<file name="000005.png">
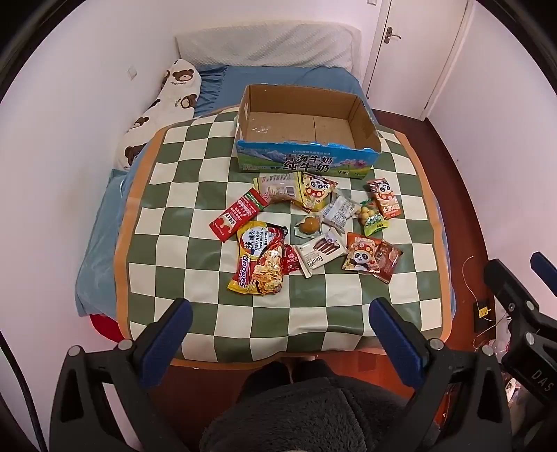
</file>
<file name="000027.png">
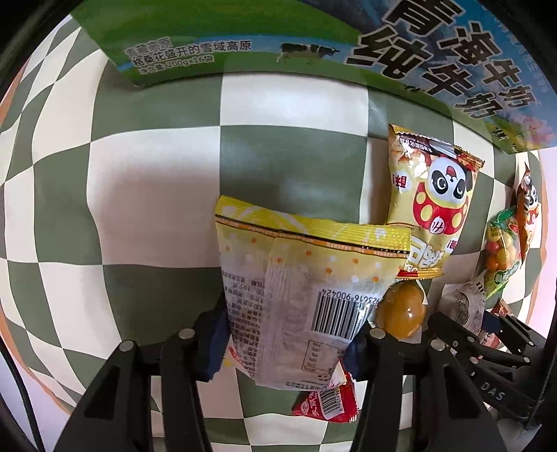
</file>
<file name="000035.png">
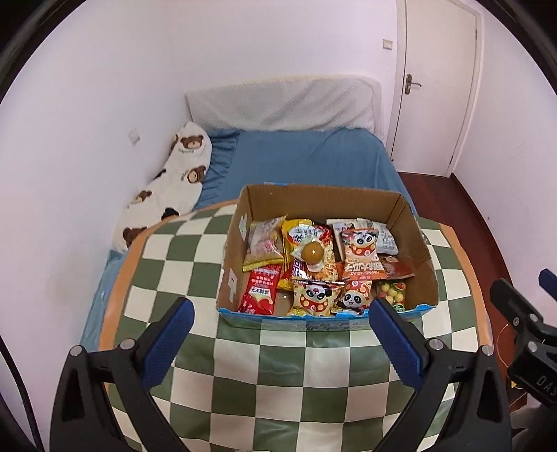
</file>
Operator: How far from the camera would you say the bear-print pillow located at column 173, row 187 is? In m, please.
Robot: Roughly 1.064 m
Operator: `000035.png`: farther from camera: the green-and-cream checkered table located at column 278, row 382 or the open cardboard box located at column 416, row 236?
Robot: The open cardboard box
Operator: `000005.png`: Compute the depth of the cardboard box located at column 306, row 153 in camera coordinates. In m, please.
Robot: Roughly 0.292 m
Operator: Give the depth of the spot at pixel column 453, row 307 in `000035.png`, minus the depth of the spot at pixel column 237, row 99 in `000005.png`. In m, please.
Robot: -0.867 m
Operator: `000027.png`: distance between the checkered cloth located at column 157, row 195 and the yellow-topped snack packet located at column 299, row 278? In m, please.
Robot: Roughly 0.097 m
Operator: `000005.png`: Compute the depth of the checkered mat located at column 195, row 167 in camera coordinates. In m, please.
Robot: Roughly 0.366 m
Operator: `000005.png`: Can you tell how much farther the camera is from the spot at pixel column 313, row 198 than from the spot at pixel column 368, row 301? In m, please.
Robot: Roughly 0.059 m
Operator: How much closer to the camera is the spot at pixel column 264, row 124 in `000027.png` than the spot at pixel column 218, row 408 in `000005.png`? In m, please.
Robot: 0.656 m
